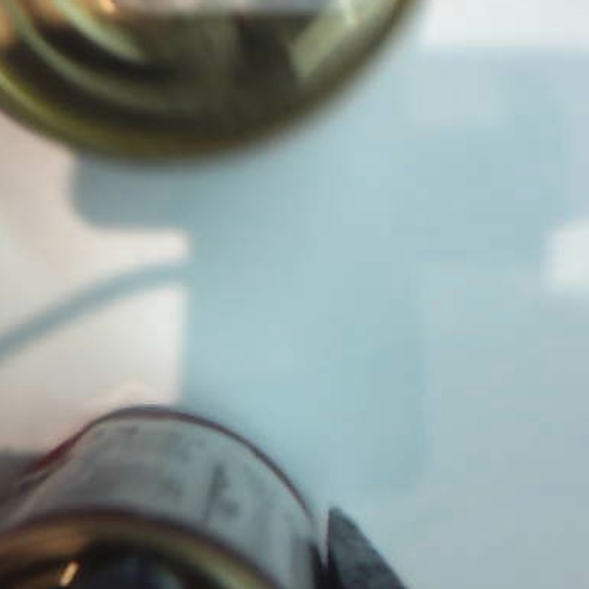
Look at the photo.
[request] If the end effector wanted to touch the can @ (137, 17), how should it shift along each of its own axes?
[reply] 0.2 centimetres right, then 6.4 centimetres up, then 1.2 centimetres forward.
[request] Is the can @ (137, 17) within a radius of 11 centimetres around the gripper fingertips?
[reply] Yes.
